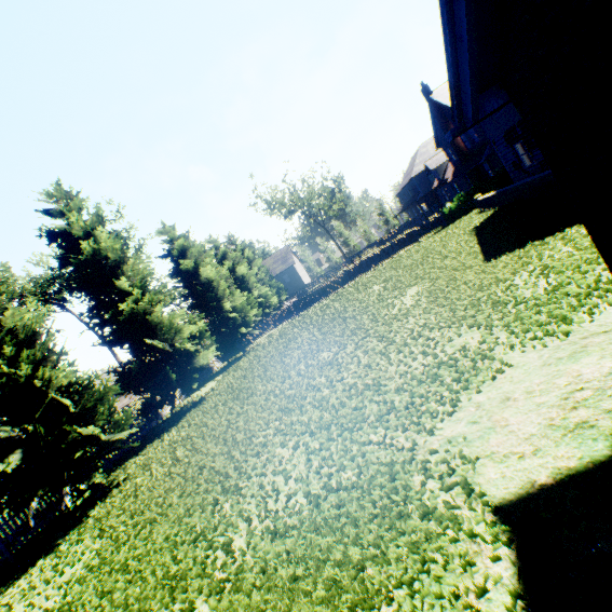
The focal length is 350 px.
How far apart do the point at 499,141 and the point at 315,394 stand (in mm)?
21448

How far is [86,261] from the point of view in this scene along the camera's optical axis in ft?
56.4

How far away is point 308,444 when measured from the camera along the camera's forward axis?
21.0ft

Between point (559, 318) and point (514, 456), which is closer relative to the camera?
point (514, 456)

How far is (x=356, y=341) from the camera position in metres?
11.0

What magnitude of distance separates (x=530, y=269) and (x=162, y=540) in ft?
30.7

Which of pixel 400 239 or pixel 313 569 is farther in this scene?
pixel 400 239

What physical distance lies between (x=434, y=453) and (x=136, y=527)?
6797 millimetres

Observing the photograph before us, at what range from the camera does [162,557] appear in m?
5.70

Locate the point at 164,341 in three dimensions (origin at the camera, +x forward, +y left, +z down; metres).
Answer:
(17.74, 7.27, 1.84)

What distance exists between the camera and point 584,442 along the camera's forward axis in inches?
125

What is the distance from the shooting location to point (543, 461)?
128 inches

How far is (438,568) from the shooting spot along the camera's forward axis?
2.91m

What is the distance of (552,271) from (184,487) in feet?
30.3

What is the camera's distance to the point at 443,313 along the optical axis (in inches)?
336

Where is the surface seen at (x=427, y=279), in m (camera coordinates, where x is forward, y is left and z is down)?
(13.20, -4.65, -1.02)

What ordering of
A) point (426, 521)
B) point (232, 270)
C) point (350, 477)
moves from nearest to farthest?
point (426, 521) → point (350, 477) → point (232, 270)

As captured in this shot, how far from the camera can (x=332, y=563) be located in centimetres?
344

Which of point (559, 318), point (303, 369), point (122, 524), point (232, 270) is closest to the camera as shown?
point (559, 318)

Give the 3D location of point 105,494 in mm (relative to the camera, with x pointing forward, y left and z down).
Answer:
(11913, 6898, 6492)

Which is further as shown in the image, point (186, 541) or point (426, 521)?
point (186, 541)

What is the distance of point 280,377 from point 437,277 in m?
6.69

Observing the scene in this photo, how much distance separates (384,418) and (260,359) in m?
14.5
